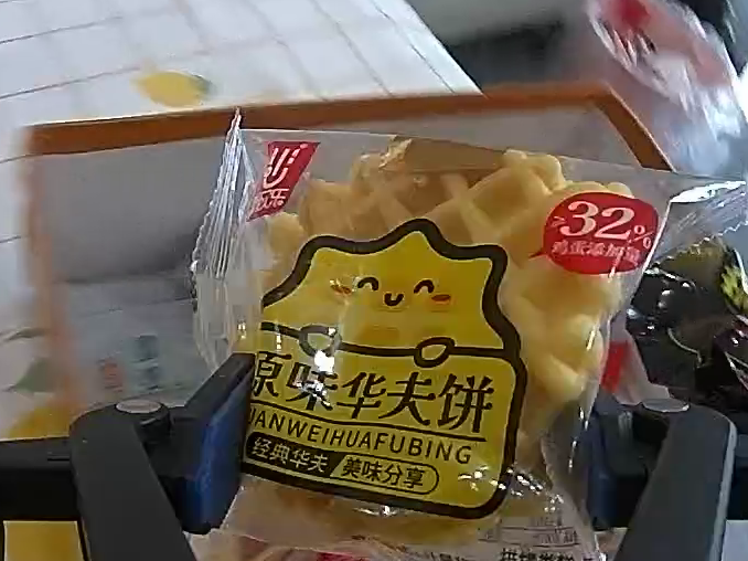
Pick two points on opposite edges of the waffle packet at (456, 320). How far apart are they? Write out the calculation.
Actual span: about 6.6 cm
Endpoints: (422, 558), (482, 147)
Apparent span = sqrt((482 - 422)^2 + (558 - 147)^2) = 415 px
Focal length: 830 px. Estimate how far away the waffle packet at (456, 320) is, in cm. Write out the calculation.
Distance from the camera = focal length * actual span / apparent span = 830 * 6.6 / 415 = 13.2 cm
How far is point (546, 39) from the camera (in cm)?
111.0
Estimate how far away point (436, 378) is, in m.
0.118
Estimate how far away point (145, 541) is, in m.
0.070
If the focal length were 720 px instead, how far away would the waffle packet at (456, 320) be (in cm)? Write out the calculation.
Distance from the camera = focal length * actual span / apparent span = 720 * 6.6 / 415 = 11.5 cm
